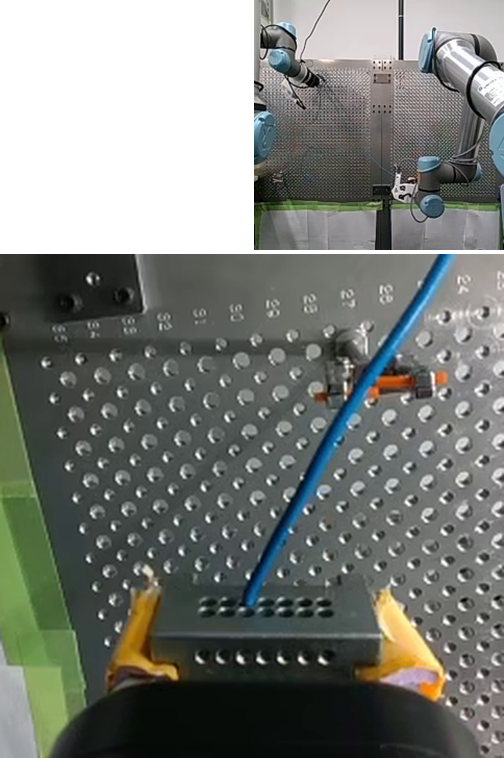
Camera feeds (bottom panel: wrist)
Operator: Distance of the clip at (397, 385) from camera < 10 centimetres?
Robot: No.
Operator: In this picture, how far from the camera is pixel (133, 536) (centimetres)? Just the number.
Robot: 39.5
Operator: How far away from the viewer does pixel (501, 397) sit (centimetres)? Just the number.
Robot: 35.1
Operator: How far does pixel (443, 697) lie from the point of view of this shot (centimetres)? Just the number.
Robot: 41.3
Operator: Camera-to-pixel (61, 435) range (centimetres)? Just the number.
Robot: 37.7
